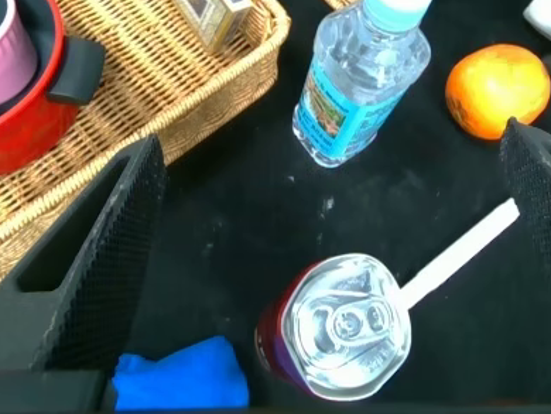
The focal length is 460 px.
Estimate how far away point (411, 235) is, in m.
0.354
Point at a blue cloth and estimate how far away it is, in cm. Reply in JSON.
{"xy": [195, 379], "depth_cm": 25.4}
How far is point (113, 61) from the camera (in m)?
0.363
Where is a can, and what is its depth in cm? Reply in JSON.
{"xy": [334, 328], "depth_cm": 17.6}
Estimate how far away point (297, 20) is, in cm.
41.5
